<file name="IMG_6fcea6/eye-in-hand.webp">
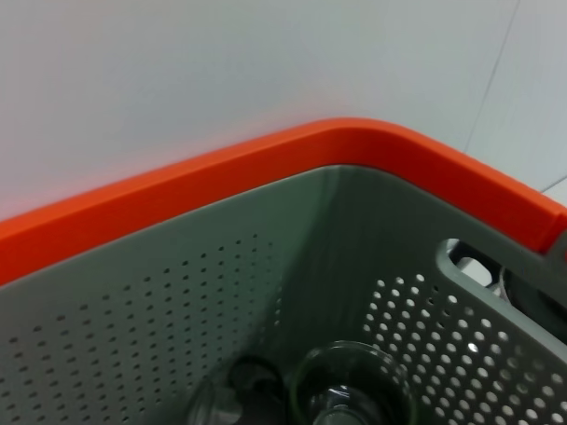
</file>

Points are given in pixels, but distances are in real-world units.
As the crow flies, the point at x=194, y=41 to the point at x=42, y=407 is 18.4 cm.
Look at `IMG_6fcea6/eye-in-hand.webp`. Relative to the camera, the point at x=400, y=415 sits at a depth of 35.0 cm.
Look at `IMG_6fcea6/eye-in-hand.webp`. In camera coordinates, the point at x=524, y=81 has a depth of 42.1 cm.
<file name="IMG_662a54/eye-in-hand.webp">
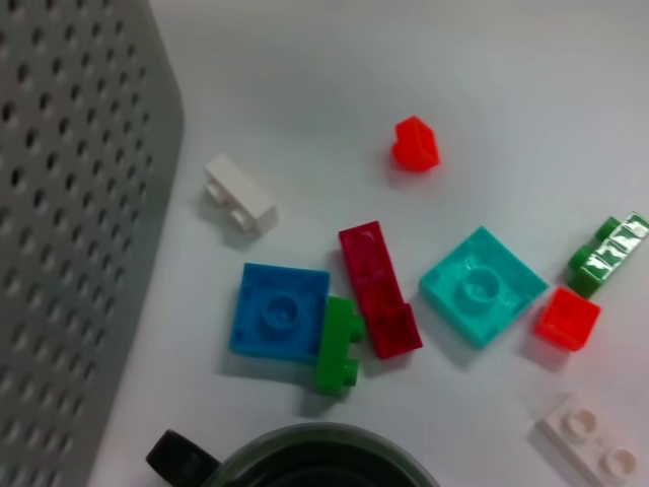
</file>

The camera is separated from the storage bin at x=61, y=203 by 15.7 cm.
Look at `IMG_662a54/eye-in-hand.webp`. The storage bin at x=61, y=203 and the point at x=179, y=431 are 9.4 cm apart.
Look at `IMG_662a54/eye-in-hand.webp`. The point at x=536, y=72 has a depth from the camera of 25.8 cm.
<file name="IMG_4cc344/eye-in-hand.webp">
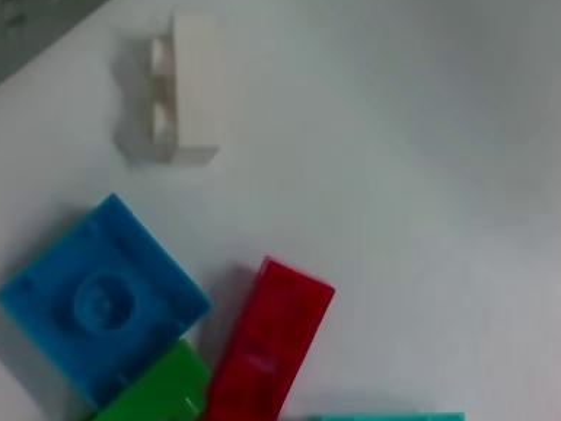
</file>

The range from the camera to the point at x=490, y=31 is 22.4 cm.
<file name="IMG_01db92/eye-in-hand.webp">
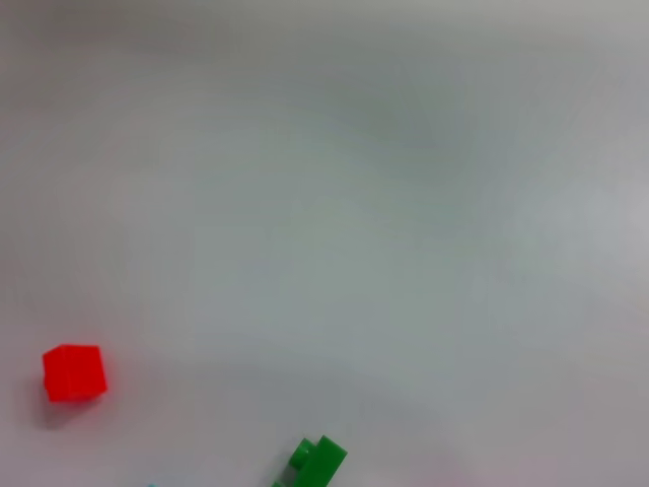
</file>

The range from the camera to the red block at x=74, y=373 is 19.1 cm.
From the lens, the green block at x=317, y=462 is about 19.0 cm away.
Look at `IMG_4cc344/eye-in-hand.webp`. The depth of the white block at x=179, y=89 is 18.7 cm.
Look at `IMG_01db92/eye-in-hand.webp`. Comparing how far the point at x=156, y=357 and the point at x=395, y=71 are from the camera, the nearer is the point at x=156, y=357.
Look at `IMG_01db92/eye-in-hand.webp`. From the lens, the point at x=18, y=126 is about 23.1 cm away.
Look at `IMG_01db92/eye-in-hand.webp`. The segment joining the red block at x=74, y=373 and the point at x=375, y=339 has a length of 9.9 cm.
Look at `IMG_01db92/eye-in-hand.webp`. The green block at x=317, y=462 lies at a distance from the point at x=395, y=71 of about 16.1 cm.
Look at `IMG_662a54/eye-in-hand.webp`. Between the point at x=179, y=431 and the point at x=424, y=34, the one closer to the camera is the point at x=179, y=431.
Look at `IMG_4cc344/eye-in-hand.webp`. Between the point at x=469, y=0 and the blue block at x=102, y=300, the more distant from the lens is the point at x=469, y=0.
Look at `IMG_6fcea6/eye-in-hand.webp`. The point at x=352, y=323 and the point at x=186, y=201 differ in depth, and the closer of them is the point at x=186, y=201.
